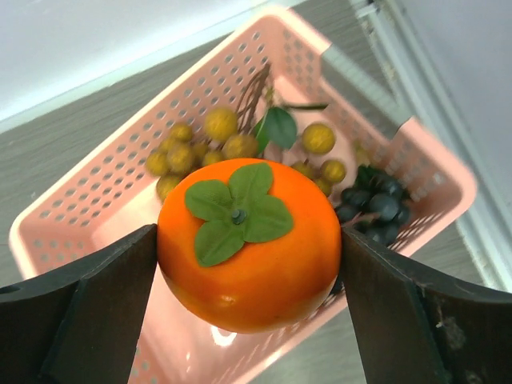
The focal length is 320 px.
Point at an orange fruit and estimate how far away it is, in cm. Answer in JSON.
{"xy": [274, 282], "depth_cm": 11.0}
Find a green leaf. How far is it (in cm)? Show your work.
Position in the image: (219, 239)
Opposite edges: (194, 244), (243, 241)
Size in the image = sqrt((243 - 194)^2 + (244 - 241)^2) = 49 px
Real size: about 1.9 cm
Distance from the camera = focal length * real size / size in the image = 320 * 1.9 / 49 = 12.4 cm
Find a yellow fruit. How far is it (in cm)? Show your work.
Position in the image: (318, 139)
Opposite edges: (302, 138), (335, 138)
Size in the image = 335 - 302 = 33 px
Real size: about 2.6 cm
Distance from the camera = focal length * real size / size in the image = 320 * 2.6 / 33 = 25.2 cm
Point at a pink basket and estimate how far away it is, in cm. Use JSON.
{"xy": [104, 199], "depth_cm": 30.3}
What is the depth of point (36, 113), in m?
0.395
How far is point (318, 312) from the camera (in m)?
0.201
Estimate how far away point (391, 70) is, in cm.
31.2
